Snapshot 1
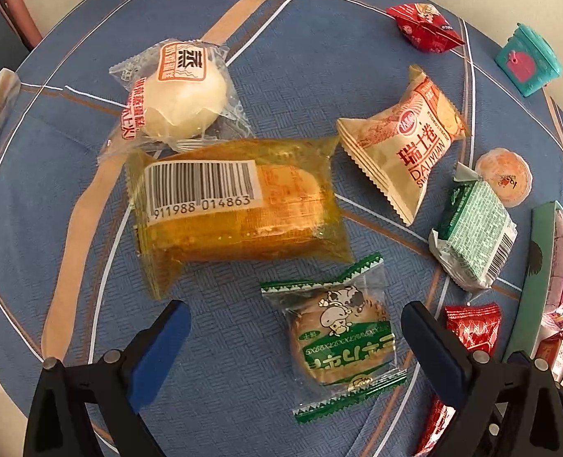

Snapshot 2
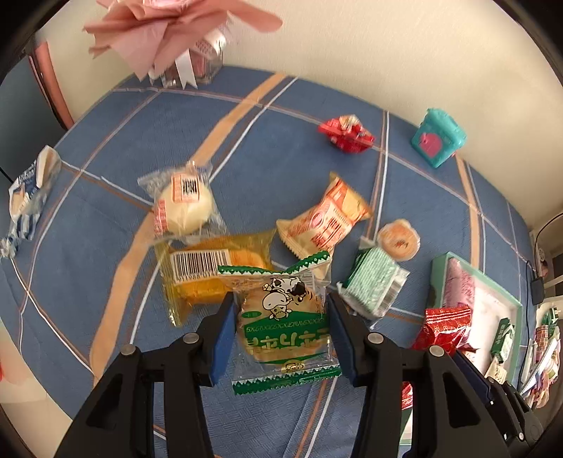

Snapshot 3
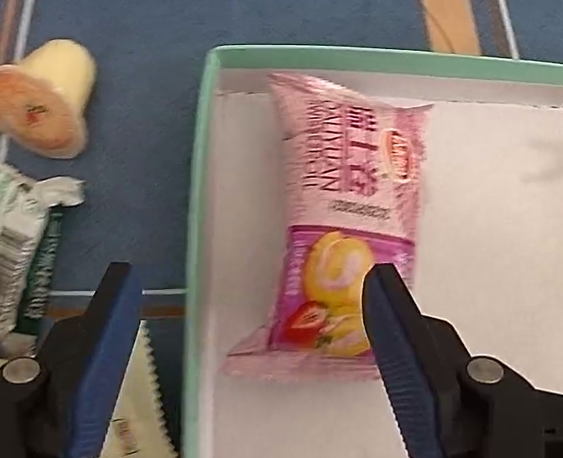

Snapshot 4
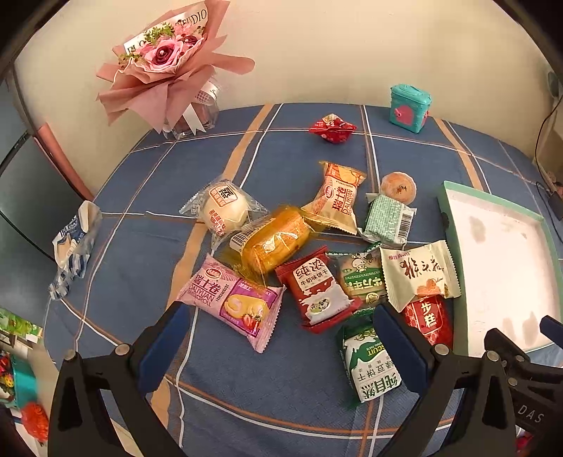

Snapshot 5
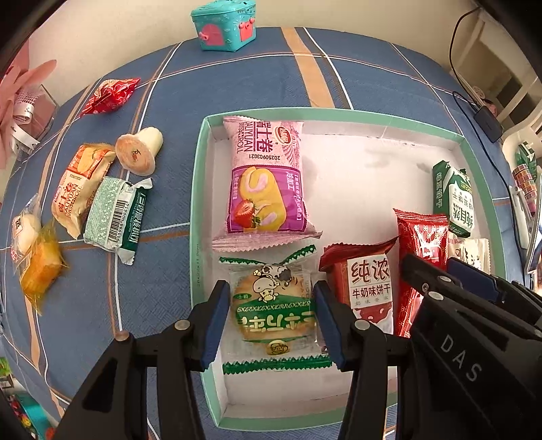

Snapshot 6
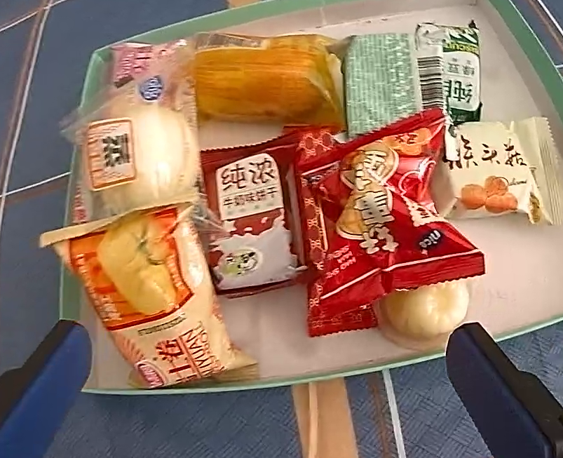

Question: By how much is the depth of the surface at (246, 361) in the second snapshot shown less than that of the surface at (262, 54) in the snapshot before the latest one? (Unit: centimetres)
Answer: 10.1

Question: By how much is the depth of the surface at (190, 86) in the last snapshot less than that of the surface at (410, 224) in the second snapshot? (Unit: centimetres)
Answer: 3.6

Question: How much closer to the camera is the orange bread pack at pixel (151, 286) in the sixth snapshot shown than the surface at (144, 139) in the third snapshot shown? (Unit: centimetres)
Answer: 3.4

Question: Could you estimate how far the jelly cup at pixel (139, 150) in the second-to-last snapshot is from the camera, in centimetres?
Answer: 14.1

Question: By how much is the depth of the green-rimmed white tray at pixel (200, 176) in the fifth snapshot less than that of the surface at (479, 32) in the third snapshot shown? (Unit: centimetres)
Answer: 7.8

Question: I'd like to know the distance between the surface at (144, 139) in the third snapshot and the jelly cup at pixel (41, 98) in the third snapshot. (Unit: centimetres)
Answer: 4.5

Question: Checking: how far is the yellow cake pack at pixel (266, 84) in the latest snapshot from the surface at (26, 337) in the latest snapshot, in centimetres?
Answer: 20.8

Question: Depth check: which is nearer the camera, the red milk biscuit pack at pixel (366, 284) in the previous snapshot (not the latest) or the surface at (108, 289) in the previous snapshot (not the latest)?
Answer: red milk biscuit pack at pixel (366, 284) in the previous snapshot (not the latest)

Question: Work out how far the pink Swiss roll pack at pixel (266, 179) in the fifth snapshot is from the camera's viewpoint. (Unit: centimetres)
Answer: 11.7

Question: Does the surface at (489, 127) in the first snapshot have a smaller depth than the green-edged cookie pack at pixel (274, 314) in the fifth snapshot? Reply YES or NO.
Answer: NO.

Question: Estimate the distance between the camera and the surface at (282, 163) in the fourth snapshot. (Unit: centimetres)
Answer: 32.1

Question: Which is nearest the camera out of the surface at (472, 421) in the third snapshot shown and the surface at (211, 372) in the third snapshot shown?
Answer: surface at (472, 421) in the third snapshot shown

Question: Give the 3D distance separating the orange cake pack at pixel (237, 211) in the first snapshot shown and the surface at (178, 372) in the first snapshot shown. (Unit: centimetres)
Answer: 9.9

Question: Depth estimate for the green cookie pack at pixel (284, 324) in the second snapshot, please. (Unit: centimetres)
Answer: 10.5

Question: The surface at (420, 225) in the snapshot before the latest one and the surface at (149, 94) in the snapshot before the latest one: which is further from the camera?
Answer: surface at (149, 94) in the snapshot before the latest one

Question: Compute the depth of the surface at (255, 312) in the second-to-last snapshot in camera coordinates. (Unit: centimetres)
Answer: 10.7

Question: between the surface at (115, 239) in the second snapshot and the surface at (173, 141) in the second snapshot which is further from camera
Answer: surface at (173, 141) in the second snapshot

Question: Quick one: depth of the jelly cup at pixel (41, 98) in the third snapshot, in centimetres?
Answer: 15.9

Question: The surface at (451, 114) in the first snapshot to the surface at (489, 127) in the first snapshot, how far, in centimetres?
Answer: 8.2

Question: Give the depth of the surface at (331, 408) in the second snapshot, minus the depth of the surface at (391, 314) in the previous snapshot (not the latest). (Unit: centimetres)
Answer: 5.0

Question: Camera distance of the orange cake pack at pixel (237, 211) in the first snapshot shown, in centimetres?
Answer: 9.1

